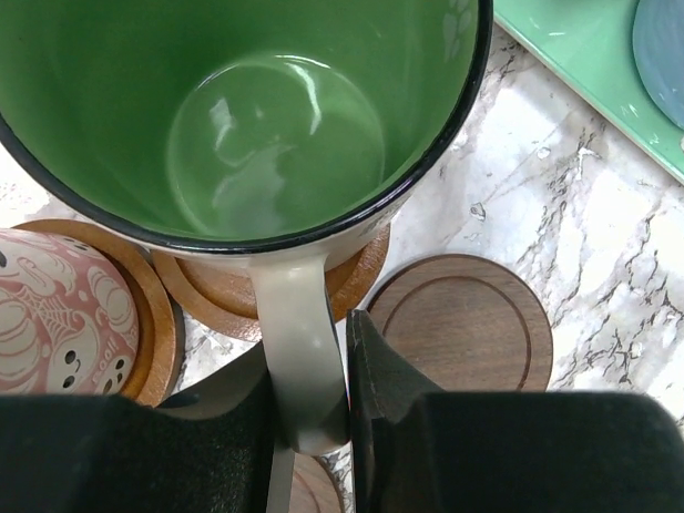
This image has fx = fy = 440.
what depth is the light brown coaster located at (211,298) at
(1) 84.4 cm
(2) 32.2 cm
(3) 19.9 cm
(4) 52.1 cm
(3) 19.9 cm
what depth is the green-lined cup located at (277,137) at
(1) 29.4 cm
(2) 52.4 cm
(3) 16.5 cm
(3) 16.5 cm
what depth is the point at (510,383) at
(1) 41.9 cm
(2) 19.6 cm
(2) 19.6 cm
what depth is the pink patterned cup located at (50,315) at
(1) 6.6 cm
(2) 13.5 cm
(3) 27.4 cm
(2) 13.5 cm
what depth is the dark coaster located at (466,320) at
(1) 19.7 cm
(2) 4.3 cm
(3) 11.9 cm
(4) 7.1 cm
(1) 19.7 cm
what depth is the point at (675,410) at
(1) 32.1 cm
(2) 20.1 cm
(2) 20.1 cm
